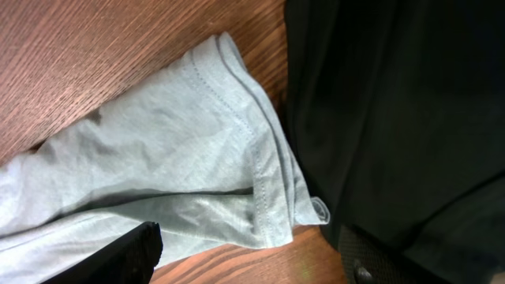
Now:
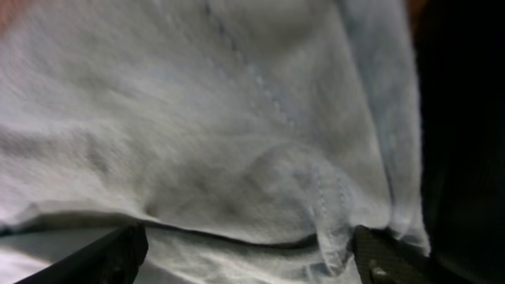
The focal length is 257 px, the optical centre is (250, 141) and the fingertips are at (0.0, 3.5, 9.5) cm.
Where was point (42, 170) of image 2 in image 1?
[115, 162]
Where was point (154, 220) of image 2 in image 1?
[170, 190]
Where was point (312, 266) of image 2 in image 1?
[252, 205]
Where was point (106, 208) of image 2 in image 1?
[141, 186]
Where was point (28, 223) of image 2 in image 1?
[81, 207]
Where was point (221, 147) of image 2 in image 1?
[205, 142]
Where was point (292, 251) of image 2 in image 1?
[240, 197]
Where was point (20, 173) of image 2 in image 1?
[103, 165]
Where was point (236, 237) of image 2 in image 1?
[214, 189]
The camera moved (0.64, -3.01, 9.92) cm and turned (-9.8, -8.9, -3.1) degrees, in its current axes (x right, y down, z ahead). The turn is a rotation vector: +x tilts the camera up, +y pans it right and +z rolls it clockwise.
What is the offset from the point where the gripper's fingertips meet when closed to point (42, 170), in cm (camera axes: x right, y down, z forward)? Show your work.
In image 1: (115, 162)
Lens distortion: small
With the camera's turn undone = (115, 162) rotated by (9.8, 8.9, 3.1) degrees = (162, 112)
Shift in x = 162 - 42 = 120 px
Pixels from centre = 162 - 250 = -88 px
Depth = (focal length * move right - pixels from centre * move ahead) / shift = (257 * 0.64 - (-88) * 9.92) / 120 = (164.48 - (-872.96)) / 120 = 1037.44 / 120 = 8.6 cm
Right of the camera = (x - centre x) * depth / focal length = (42 - 250) * 8.6 / 257 = -7.0 cm
Down from the camera = (y - centre y) * depth / focal length = (170 - 141) * 8.6 / 257 = 1.0 cm
Offset = (right, down, depth) - fingertips = (-7.0, 1.0, 8.6) - (0.0, 3.5, 9.5) = (-7.0, -2.5, -0.9) cm
Is that point where the fingertips would close? no
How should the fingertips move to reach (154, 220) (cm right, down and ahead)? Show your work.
In image 1: (170, 190)
Lens distortion: small
With the camera's turn undone = (170, 190) rotated by (9.8, 8.9, 3.1) degrees = (212, 141)
Shift in y = 141 - 220 = -79 px
Pixels from centre = 141 - 141 = 0 px
Depth = (focal length * move down - pixels from centre * move ahead) / shift = (257 * (-3.01) - 0 * 9.92) / (-79) = (-773.57 - 0) / (-79) = -773.57 / (-79) = 9.8 cm
Right of the camera = (x - centre x) * depth / focal length = (154 - 250) * 9.8 / 257 = -3.7 cm
Down from the camera = (y - centre y) * depth / focal length = (220 - 141) * 9.8 / 257 = 3.0 cm
Offset = (right, down, depth) - fingertips = (-3.7, 3.0, 9.8) - (0.0, 3.5, 9.5) = (-3.7, -0.5, 0.3) cm
Is that point where the fingertips would close? maybe
